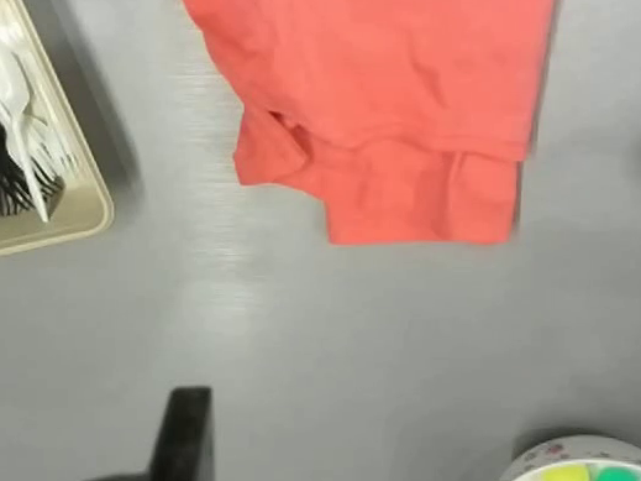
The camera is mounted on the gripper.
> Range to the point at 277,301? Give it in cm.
~78.0 centimeters
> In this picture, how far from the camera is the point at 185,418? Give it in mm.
~140 millimeters
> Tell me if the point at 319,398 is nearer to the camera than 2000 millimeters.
Yep
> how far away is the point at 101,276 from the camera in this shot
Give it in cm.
~79.1 centimeters
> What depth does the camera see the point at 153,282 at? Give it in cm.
~78.6 centimeters
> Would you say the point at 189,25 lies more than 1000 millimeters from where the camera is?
Nope
